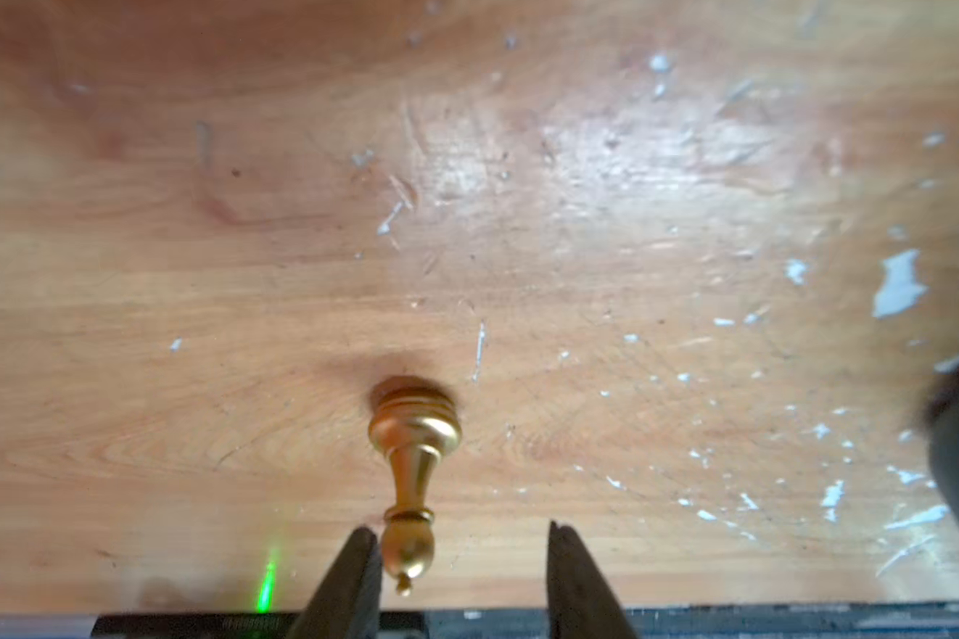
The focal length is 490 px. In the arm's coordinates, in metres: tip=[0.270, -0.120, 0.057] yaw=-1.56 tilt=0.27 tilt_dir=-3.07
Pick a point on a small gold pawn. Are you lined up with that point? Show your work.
Small gold pawn: pixel (414, 428)
Spot straight below the gripper: (450, 361)
Gap right in the picture ≈ -0.010 m
Gap up in the picture ≈ -0.017 m
Picture right, in the arm's axes = (cos(yaw), sin(yaw)) = (cos(-1.56), sin(-1.56)) = (0.011, -1.000)
Picture up, in the arm's axes = (-sin(yaw), cos(yaw)) = (1.000, 0.011)
Move = gap right × picture right + gap up × picture up = -0.010 × (0.011, -1.000) + (-0.017) × (1.000, 0.011) = (-0.017, 0.010) m
Target = tip + move = (0.270, -0.120) + (-0.017, 0.010) = (0.253, -0.110) m
Length of the move = √((-0.017)² + 0.010²) = 0.01972 m
Lined up (within 0.02 m)? 0.01972 < 0.02, so yes
